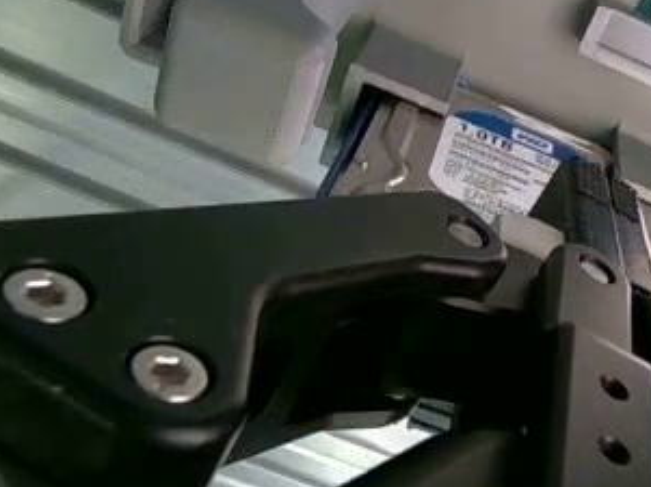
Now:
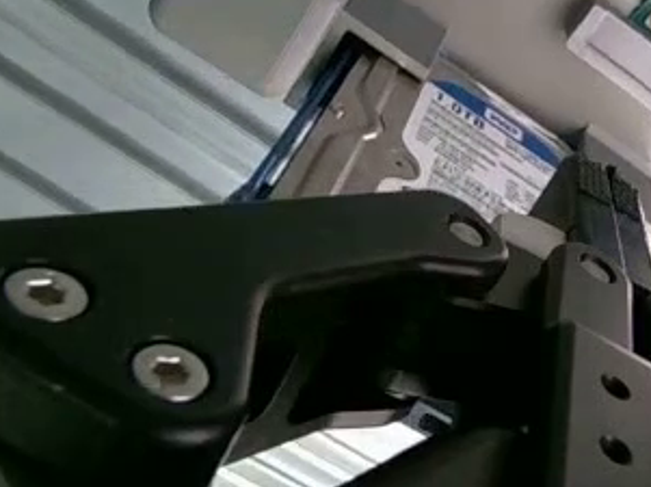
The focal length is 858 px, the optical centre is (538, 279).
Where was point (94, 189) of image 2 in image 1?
hidden
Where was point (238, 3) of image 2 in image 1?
[231, 85]
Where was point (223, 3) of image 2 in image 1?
[218, 88]
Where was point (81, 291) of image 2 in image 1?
on the gripper
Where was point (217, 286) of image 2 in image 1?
on the gripper
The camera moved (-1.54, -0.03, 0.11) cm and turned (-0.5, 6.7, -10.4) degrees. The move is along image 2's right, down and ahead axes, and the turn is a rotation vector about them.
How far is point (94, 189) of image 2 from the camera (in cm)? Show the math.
In image 1: hidden, so can't triangulate
Depth by eye ~ 34.6 cm
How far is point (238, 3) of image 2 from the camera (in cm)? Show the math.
In image 1: (231, 85)
Lens distortion: small
Without the rotation = (231, 85) rotated by (0.5, -6.7, 10.4) degrees = (156, 3)
Shift in x = 156 - 238 = -82 px
Pixels from centre = 156 - 538 = -382 px
Depth = (focal length * move right - pixels from centre * move ahead) / shift = (858 * (-1.54) - (-382) * 0.11) / (-82) = (-1321.32 - (-42.02)) / (-82) = -1279.3 / (-82) = 15.6 cm
